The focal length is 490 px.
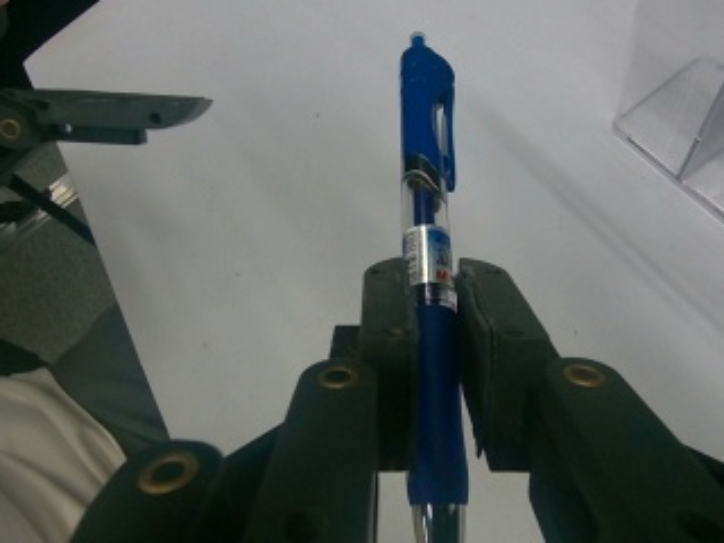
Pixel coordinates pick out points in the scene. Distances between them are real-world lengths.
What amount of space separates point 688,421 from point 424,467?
158mm

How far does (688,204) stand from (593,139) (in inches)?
2.09

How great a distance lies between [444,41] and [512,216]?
4.72 inches

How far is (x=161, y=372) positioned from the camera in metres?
0.277

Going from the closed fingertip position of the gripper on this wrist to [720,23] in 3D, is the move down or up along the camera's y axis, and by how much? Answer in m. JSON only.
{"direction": "up", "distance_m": 0.080}

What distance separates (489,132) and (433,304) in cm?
18.9

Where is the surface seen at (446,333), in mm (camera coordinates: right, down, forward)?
(16, 11, 89)

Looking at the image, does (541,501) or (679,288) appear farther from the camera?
(679,288)

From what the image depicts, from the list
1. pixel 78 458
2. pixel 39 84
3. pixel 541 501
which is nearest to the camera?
pixel 541 501

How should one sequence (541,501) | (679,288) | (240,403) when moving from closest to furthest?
(541,501) < (679,288) < (240,403)

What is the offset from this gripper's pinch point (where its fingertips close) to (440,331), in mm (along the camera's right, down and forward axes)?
(-1, 5, -23)

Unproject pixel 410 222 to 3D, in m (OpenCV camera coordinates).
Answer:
(0.010, -0.010, 0.097)

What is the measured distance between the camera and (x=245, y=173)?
0.989ft

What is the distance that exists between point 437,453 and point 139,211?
29.5cm

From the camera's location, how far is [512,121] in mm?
251

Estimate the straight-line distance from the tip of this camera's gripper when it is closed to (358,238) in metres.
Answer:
0.151

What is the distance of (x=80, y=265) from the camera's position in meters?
1.129

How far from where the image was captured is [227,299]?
276 millimetres

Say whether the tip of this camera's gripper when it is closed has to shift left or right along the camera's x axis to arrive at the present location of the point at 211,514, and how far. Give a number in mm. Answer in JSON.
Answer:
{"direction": "left", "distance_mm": 31}

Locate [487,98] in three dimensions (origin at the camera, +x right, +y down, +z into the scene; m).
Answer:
(0.068, -0.093, 0.261)

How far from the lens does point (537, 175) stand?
0.237m

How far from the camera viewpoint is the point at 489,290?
0.289 feet

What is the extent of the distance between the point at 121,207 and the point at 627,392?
33.3cm

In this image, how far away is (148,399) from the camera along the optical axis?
326 mm

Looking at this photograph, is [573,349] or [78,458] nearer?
[573,349]

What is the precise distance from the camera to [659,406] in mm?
188

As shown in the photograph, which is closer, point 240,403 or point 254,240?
point 240,403
